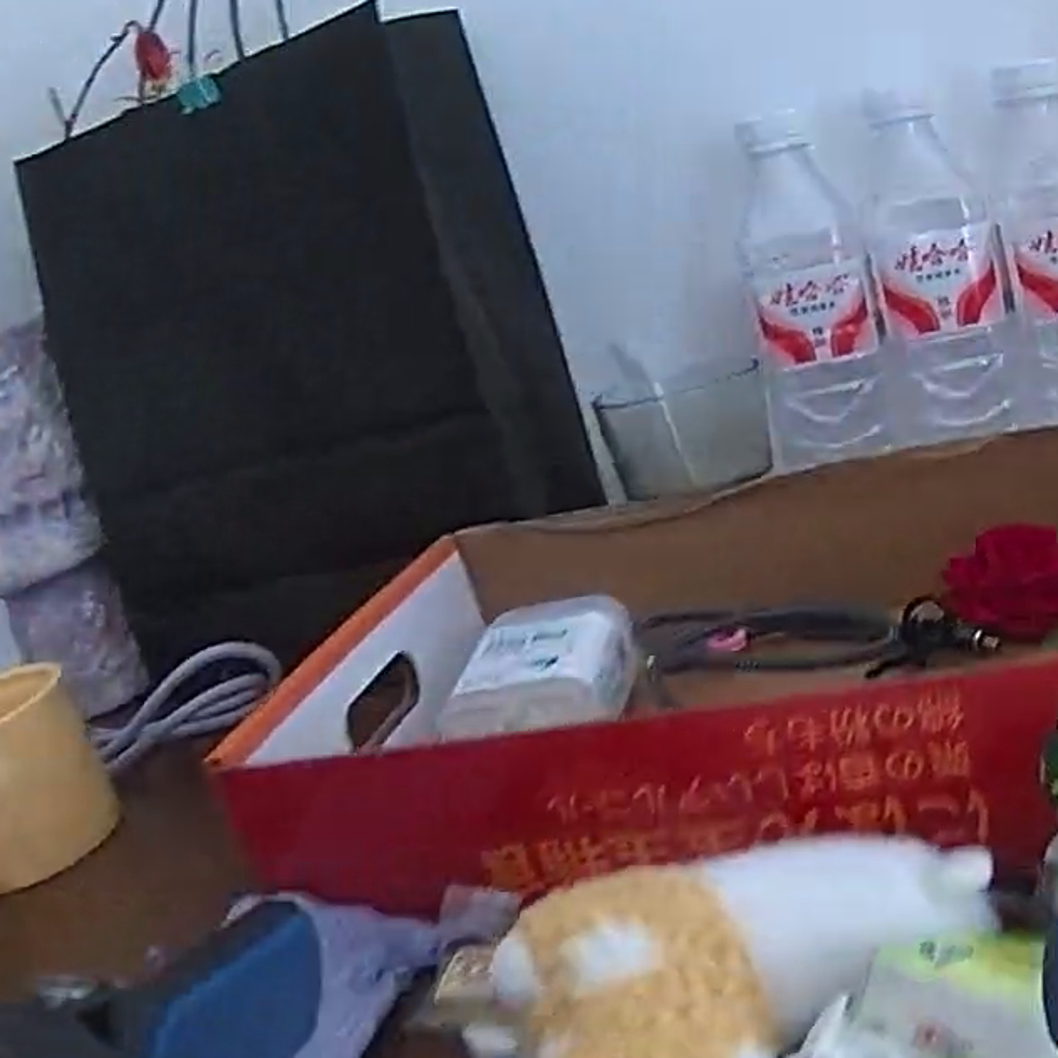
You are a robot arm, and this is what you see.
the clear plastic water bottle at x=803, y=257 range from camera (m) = 0.577
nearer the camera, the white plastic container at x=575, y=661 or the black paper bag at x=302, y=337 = white plastic container
